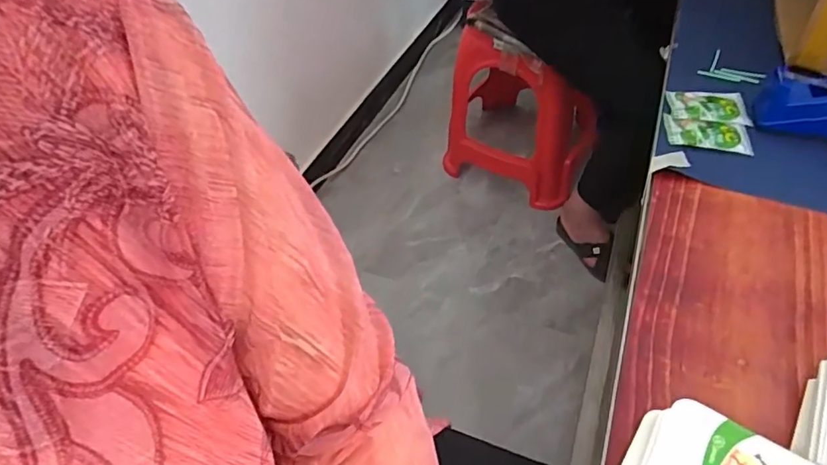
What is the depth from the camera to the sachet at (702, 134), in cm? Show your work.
Opposite edges: (664, 129), (750, 141)
True size across the view: about 10.8 cm
Size in the image = sqrt((750 - 664)^2 + (141 - 129)^2) = 87 px
Focal length: about 530 px
Depth = focal length * true size / size in the image = 530 * 10.8 / 87 = 65.8 cm
